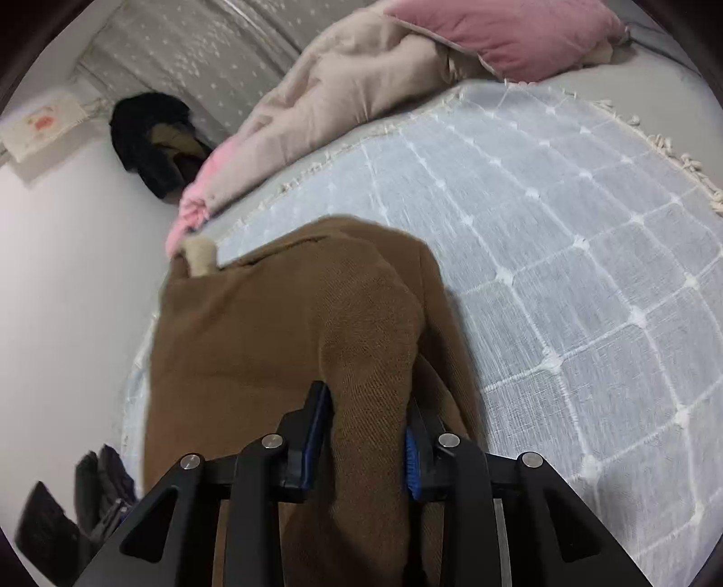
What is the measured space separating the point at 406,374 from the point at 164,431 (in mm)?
226

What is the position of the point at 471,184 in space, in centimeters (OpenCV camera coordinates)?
(10.6, -13.1, 24.0)

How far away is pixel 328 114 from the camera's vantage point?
46.1 centimetres

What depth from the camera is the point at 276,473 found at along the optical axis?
67 mm

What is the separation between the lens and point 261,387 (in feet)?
0.503

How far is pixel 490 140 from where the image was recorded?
0.845ft

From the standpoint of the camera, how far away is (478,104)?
29.5 cm

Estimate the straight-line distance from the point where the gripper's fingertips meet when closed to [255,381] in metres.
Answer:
0.071

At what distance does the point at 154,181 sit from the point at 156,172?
7.4 cm

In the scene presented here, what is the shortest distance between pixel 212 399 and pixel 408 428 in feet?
0.488

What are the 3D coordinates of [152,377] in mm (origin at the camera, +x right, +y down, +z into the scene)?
(-212, 62, 216)

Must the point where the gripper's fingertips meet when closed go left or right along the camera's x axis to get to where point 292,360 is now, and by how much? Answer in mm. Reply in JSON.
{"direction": "left", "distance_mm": 39}

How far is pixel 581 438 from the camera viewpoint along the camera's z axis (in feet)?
0.341

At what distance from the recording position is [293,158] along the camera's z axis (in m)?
0.542

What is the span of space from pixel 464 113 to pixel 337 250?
37.0 cm

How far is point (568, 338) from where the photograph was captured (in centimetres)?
13.3

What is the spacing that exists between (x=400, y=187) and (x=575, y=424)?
0.287 meters

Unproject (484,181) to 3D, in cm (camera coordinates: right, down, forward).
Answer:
(11.8, -13.1, 23.1)

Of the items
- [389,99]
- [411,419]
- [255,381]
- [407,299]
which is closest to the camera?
[411,419]

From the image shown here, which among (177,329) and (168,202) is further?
(168,202)

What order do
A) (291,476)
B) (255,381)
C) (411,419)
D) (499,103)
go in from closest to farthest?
(291,476) → (411,419) → (255,381) → (499,103)

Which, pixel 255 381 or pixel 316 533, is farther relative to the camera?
pixel 255 381

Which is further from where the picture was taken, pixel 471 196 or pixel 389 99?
pixel 389 99

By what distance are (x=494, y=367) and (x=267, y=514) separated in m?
0.147

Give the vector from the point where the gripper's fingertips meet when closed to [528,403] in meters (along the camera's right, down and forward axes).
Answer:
(0.093, 0.014, 0.003)

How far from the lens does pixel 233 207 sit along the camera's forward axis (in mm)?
648

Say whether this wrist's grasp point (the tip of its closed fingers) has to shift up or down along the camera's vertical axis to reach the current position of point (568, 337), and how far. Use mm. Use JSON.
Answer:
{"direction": "up", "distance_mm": 23}
